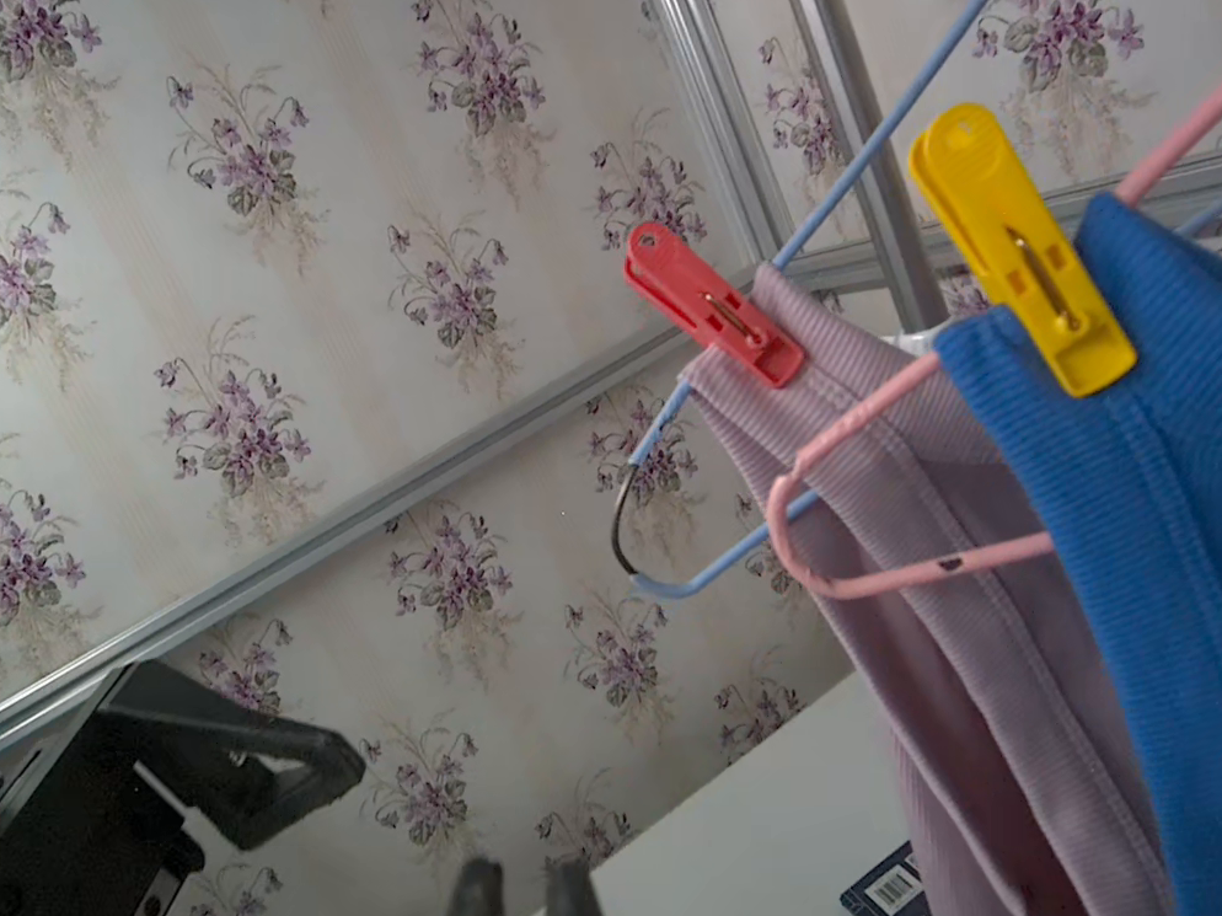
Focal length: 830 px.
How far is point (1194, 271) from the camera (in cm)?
14.6
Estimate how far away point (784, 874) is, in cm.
67.8
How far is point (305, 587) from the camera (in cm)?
76.7
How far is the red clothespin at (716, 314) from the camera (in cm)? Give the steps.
True span ≈ 5.6 cm
Edges: (629, 238), (789, 379)
Span in the image = √((789 − 629)² + (379 − 238)²) = 213 px
Depth = focal length × true span / span in the image = 830 × 5.6 / 213 = 21.8 cm
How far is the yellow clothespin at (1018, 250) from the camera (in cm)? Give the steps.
True span ≈ 5.6 cm
Edges: (936, 119), (1104, 386)
Span in the image = √((1104 − 936)² + (386 − 119)²) = 315 px
Depth = focal length × true span / span in the image = 830 × 5.6 / 315 = 14.8 cm
